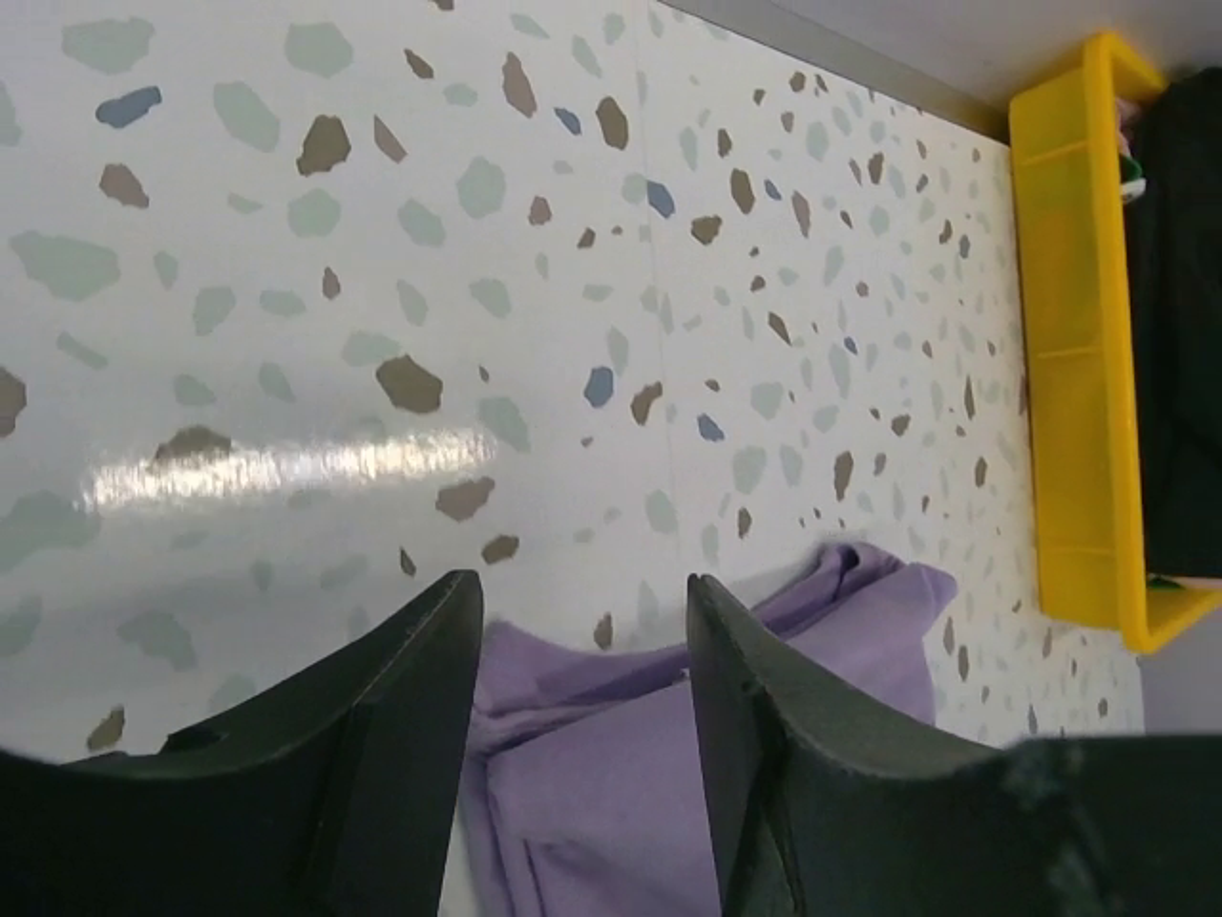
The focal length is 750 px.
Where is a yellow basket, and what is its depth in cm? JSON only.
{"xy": [1062, 123], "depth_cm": 45.4}
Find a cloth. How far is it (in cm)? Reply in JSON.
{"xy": [1173, 228], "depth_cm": 46.9}
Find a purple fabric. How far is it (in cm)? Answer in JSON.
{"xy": [583, 793], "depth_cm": 22.6}
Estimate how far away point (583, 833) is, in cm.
22.6
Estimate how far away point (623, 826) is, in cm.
23.1
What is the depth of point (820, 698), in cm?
8.5
